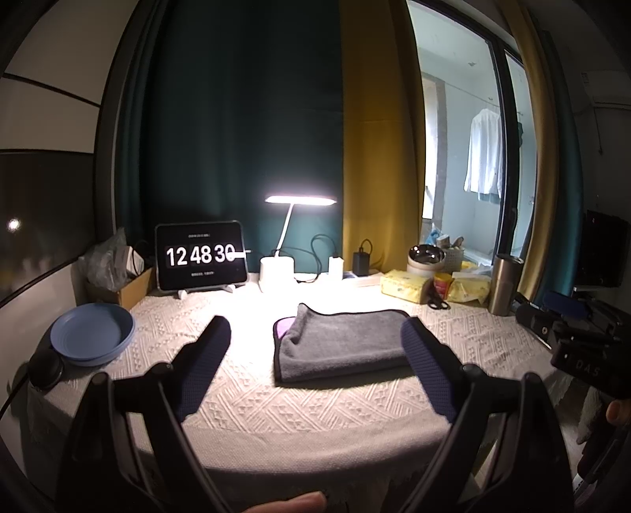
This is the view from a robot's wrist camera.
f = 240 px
(1) Is the surface at 220,124 more than 1000 mm from where the picture was taken? (yes/no)
Solution: No
(2) What's the depth of the surface at 352,334 in this frame? Measure in mm.
Solution: 442 mm
(3) What distance is the white tablecloth located at 245,399 from the camera at? Measure in mm.
Solution: 280 mm
